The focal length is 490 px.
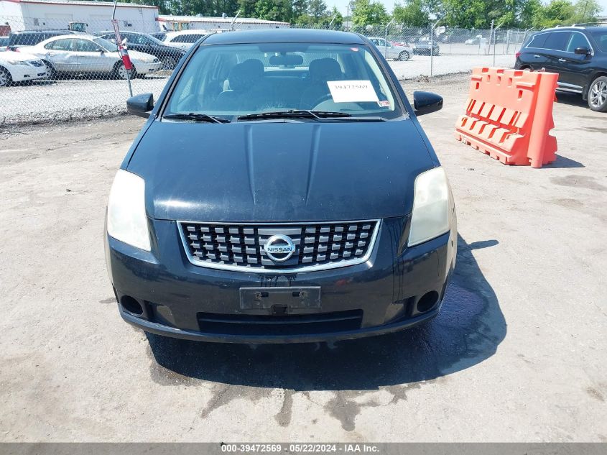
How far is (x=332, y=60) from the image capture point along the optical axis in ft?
12.5

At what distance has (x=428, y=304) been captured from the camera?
2.57 metres

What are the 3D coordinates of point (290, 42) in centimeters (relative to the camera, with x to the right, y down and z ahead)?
(-10, -145, 387)

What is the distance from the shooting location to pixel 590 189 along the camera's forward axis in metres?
5.79

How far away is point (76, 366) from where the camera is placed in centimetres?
275

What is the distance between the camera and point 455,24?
6806 centimetres

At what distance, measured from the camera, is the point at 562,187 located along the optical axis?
19.1 ft

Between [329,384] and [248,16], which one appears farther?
[248,16]

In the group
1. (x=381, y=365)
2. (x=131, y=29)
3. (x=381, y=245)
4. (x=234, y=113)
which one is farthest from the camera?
(x=131, y=29)

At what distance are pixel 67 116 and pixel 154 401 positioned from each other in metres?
9.57

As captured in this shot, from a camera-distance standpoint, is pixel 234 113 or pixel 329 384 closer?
pixel 329 384

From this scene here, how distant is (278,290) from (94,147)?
6.87 metres

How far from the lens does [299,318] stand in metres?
2.39

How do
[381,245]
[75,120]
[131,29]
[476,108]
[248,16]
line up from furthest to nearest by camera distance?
[248,16]
[131,29]
[75,120]
[476,108]
[381,245]

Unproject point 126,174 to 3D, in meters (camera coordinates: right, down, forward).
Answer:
(-0.96, -0.29, 2.67)

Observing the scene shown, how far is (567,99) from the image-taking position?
1334cm

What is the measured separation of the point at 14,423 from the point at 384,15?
75.3 m

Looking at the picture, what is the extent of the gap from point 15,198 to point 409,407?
16.5ft

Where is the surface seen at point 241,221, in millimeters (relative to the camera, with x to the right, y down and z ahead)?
(-289, -27, 2281)

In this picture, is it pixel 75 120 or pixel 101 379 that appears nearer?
pixel 101 379

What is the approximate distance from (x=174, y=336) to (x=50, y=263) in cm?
209

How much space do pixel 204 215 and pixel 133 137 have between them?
716 cm

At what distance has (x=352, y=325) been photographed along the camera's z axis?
2432mm
